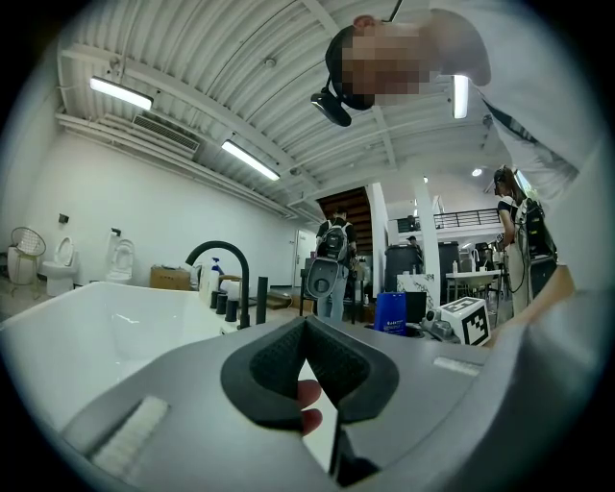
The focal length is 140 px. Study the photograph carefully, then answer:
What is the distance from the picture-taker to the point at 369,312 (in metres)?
2.16

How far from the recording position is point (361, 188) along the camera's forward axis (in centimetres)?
310.1

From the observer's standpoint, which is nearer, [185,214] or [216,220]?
[185,214]

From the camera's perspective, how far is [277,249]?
4.36 metres

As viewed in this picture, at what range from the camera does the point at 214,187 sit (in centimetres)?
288.2

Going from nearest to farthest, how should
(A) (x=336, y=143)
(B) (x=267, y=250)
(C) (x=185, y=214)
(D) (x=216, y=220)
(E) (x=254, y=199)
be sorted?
(A) (x=336, y=143), (C) (x=185, y=214), (D) (x=216, y=220), (E) (x=254, y=199), (B) (x=267, y=250)

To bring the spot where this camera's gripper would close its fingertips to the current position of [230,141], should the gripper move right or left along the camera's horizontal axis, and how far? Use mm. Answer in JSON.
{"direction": "left", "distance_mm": 1160}

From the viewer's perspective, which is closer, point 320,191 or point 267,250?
point 320,191

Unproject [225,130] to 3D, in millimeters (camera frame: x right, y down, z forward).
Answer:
(-1350, -1884, 1801)

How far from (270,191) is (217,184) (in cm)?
138.1

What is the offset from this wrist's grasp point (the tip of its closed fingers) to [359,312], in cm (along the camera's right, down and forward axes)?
(86.6, 109.0, 212.9)

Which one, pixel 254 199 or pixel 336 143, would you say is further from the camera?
pixel 254 199

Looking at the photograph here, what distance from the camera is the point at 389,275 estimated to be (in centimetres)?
227.0

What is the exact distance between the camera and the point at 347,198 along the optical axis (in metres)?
3.45

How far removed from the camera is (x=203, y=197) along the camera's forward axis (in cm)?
267.7

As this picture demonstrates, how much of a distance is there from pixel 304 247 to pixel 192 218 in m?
3.63

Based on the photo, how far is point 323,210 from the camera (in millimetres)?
3982

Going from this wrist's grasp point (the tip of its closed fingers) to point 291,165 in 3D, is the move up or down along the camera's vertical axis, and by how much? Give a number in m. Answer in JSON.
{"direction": "up", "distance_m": 1.551}

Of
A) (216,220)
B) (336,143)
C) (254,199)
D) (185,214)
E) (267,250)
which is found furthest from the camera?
(267,250)

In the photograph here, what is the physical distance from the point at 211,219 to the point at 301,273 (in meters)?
2.29

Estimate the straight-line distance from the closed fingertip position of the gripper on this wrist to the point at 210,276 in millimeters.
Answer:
755

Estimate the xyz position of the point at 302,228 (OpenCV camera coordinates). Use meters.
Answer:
(-0.216, -0.632, 5.317)

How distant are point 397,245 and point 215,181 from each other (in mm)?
3695

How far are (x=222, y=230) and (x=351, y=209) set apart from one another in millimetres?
3193

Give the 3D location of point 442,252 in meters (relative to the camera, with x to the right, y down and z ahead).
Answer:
(2.126, 0.111, 1.804)

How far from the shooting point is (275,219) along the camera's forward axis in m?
4.36

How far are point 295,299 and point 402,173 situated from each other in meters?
3.38
